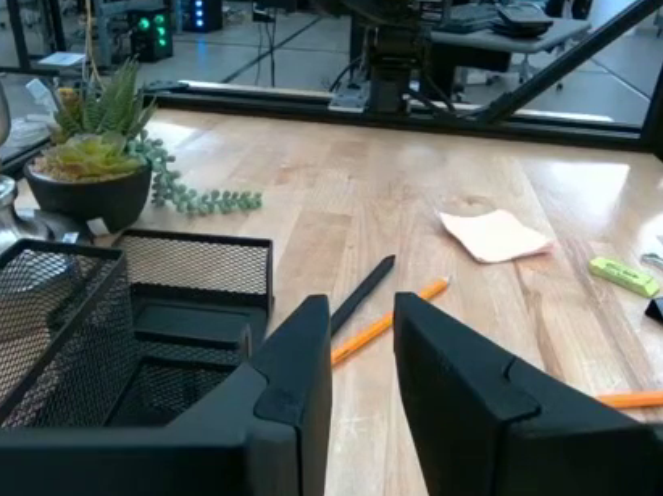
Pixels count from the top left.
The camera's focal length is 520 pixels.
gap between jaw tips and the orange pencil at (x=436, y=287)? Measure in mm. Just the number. 294
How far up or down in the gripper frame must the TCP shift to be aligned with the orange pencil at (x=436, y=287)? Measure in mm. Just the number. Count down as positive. 125
